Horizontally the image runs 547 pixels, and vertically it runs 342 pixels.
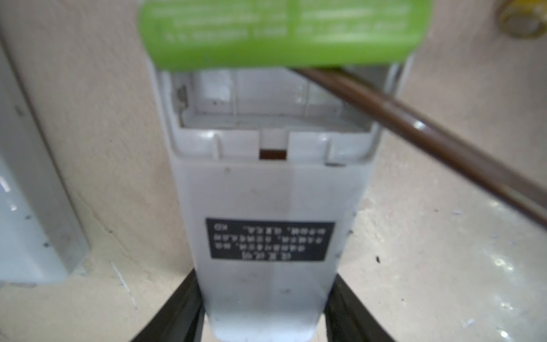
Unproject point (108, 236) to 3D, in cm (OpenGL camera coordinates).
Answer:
(-6.9, -3.0, -8.5)

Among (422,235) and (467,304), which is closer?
(422,235)

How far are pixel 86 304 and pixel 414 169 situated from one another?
0.585ft

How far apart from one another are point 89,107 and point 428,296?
173mm

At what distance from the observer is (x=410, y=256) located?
3.54 inches

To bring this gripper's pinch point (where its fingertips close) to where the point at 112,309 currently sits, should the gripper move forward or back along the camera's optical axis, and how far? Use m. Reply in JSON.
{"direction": "forward", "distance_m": 0.019}

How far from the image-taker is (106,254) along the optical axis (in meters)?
0.091

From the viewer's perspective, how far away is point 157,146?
0.066m

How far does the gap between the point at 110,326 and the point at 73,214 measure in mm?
92

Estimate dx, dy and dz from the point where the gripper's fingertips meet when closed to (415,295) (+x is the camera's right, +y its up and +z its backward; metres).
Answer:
(0.084, -0.015, -0.010)

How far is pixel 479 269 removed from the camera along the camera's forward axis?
93 mm

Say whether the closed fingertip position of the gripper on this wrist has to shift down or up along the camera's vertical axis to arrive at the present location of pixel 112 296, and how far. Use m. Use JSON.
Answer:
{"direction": "down", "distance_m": 0.018}

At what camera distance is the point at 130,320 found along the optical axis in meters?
0.118

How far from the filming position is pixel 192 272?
0.280 feet

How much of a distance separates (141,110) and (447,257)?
0.460 feet

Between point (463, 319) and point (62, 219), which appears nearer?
point (62, 219)

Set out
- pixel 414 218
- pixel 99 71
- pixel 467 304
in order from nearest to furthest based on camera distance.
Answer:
pixel 99 71 < pixel 414 218 < pixel 467 304

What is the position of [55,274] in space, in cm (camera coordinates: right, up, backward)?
(-8.1, -4.0, -7.5)

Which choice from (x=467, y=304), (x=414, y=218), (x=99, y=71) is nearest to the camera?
(x=99, y=71)

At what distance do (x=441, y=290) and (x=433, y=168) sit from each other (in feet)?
0.252

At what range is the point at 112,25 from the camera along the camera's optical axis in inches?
1.97

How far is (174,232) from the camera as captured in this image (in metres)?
0.084

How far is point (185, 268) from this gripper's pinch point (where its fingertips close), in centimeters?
3.8

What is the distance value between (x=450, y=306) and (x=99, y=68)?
190 mm

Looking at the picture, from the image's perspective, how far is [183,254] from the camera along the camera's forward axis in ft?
0.297

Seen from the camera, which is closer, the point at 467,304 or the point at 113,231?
the point at 113,231

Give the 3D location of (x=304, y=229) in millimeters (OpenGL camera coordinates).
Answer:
(12, -17, -54)
